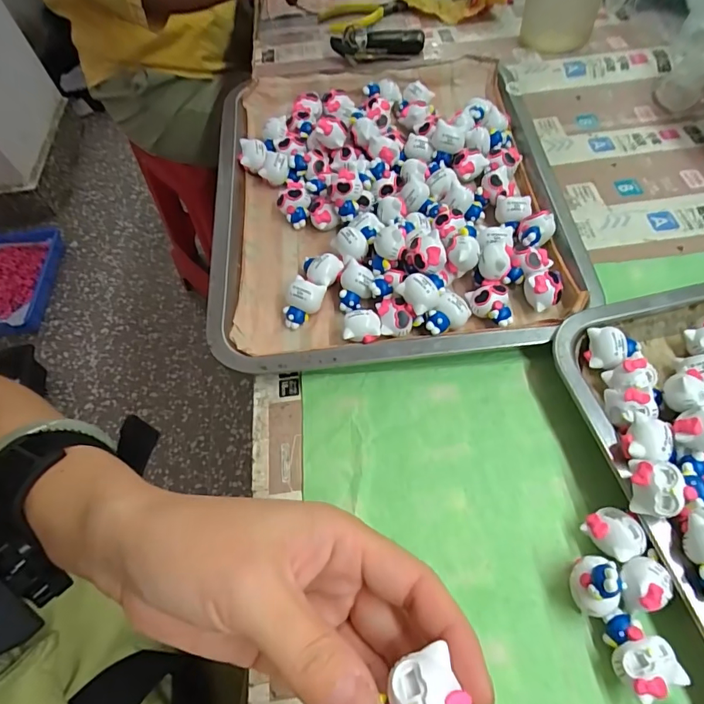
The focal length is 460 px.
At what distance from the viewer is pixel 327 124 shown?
371 millimetres

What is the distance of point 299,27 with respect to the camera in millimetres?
536

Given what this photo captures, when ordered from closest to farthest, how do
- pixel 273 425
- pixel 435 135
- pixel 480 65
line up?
pixel 273 425
pixel 435 135
pixel 480 65

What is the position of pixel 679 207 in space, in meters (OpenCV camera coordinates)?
(0.260, -0.114, 0.360)

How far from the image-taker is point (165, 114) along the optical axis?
30.74 inches

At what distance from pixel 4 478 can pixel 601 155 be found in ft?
1.584

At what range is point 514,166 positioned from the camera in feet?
1.208

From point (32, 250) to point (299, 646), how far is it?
1.825 m

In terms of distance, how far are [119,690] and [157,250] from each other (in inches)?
57.41

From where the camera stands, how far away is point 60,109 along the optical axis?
194.8 centimetres

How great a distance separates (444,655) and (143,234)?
170.2 cm

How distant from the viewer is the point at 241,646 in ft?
0.553

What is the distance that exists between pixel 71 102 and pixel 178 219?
4.609 ft

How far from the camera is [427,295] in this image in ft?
0.958

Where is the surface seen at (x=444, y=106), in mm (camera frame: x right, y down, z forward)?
(91, -240, 454)

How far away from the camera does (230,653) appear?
0.170 meters

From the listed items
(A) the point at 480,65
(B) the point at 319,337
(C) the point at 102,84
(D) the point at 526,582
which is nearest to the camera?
(D) the point at 526,582

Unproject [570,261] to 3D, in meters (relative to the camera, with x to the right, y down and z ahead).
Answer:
(0.156, -0.064, 0.324)

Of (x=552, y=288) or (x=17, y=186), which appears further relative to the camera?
(x=17, y=186)

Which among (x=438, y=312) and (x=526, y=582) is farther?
(x=438, y=312)

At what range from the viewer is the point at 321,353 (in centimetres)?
29.2

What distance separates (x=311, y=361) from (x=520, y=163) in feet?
0.793

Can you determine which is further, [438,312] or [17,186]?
[17,186]
